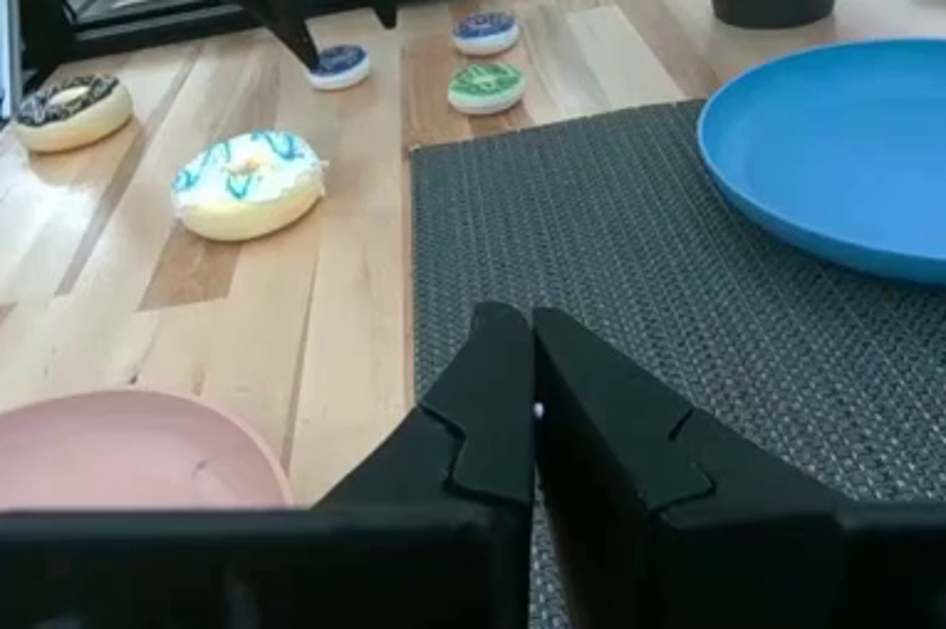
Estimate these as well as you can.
Q1. If the photo were rotated 180 degrees, would the cream donut at column 246, row 184 be to the left or right of the tiny blue donut at column 489, row 30?
A1. Right.

Q2. To switch this shot from landscape to portrait, suppose you rotate it a quarter turn to the right, clockwise. Would the tiny blue donut at column 489, row 30 then sit above or below the cream donut at column 246, row 184?
A2. Below.

